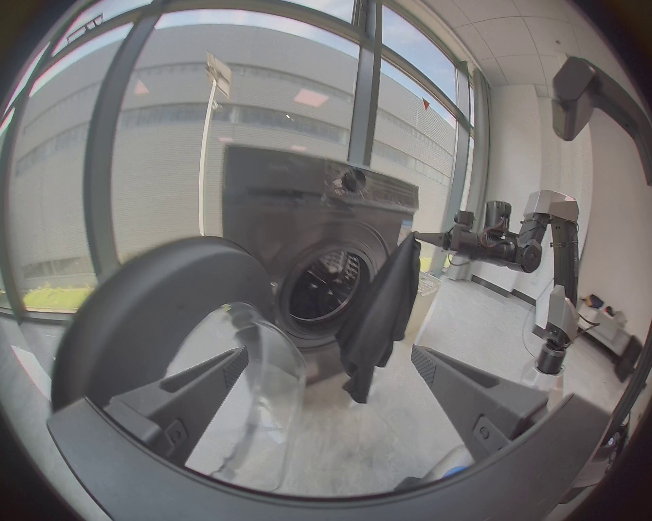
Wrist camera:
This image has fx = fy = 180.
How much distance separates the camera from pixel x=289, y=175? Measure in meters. 0.340 meters
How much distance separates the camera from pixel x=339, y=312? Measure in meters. 0.661 meters
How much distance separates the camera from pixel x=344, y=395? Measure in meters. 0.633 meters
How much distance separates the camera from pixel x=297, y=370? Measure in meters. 0.302 meters
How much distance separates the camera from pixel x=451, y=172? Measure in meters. 1.660 meters
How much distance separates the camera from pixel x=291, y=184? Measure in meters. 0.345 meters
